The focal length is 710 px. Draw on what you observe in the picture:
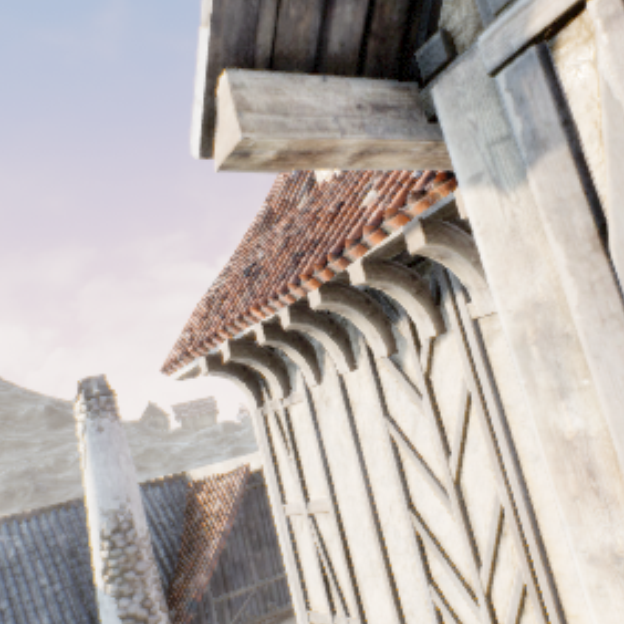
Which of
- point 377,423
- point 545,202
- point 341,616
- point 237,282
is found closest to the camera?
point 545,202

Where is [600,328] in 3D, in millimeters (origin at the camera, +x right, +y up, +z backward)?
(771, -42, -1868)

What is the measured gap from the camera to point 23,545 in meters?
13.9

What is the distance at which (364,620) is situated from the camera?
5.36 metres

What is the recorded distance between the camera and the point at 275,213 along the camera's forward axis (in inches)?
283

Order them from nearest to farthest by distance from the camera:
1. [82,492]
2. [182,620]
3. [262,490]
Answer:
[182,620] → [262,490] → [82,492]

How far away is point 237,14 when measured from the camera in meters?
2.27

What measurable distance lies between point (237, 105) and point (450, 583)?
340 centimetres

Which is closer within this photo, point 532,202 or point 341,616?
point 532,202

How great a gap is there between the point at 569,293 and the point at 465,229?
1994 mm

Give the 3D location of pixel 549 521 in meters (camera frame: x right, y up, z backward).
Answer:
(1.24, -1.09, -3.69)

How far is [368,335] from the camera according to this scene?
4.69m

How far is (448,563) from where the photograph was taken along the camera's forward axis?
14.4 ft

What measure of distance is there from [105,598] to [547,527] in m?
10.3

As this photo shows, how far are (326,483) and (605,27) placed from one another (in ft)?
14.4

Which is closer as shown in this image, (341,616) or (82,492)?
(341,616)

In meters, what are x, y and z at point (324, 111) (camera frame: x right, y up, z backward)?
(0.04, 0.69, -2.42)

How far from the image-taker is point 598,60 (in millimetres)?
1784

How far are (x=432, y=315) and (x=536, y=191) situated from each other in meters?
2.21

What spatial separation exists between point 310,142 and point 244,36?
1.33 feet

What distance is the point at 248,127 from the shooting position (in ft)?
7.41

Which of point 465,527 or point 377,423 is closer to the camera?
point 465,527

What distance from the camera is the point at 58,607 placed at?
13.1 m
